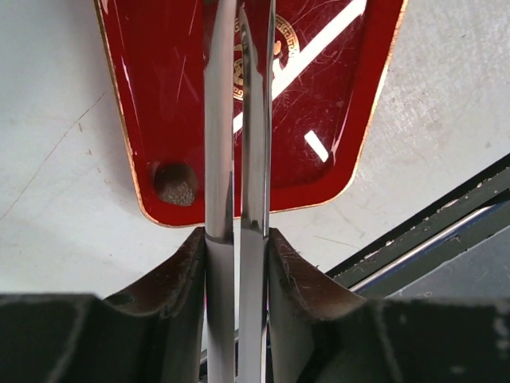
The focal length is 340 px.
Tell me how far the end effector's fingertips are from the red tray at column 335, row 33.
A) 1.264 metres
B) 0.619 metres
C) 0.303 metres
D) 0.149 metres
D
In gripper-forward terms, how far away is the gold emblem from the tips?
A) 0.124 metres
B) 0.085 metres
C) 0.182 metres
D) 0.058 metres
A
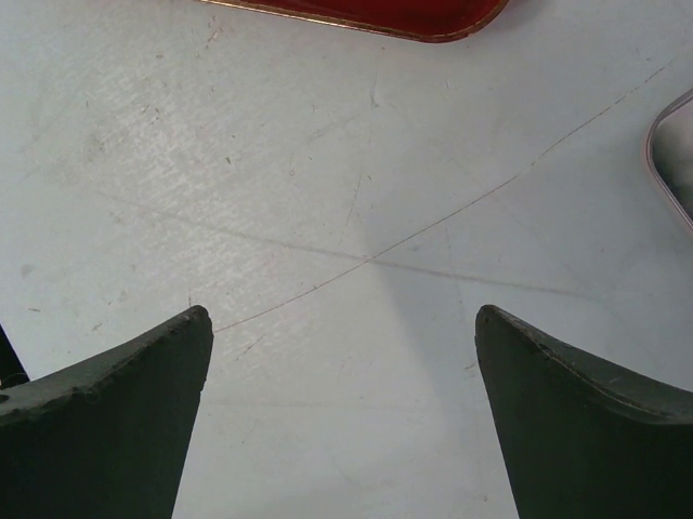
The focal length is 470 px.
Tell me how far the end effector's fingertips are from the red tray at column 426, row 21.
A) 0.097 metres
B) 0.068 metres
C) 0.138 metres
C
